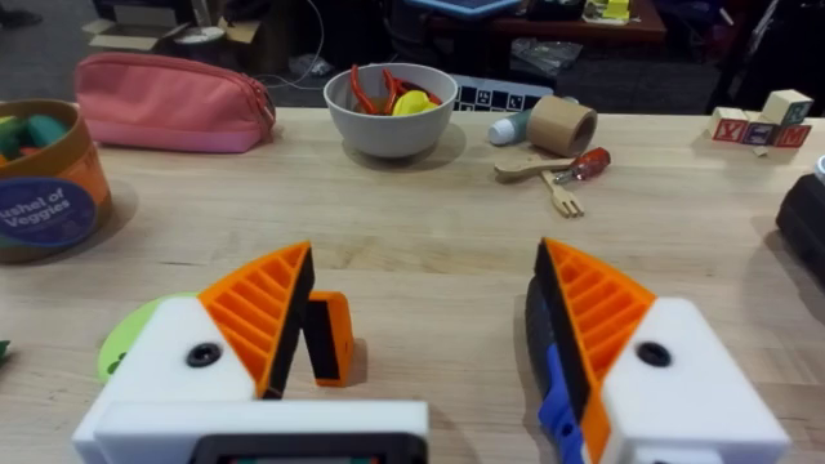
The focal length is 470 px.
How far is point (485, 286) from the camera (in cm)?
39.2
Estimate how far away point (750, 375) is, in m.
0.33
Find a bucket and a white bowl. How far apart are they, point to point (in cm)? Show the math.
Bucket: pixel (56, 197), depth ≈ 39.5 cm
White bowl: pixel (384, 135), depth ≈ 50.1 cm
Difference in the image plane ≈ 27.8 cm
Depth difference = 50.1 − 39.5 = 10.6 cm
Straight-line distance = √(difference in the image plane² + depth difference²) = √(27.8² + 10.6²) = 29.8 cm
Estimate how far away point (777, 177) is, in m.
0.52
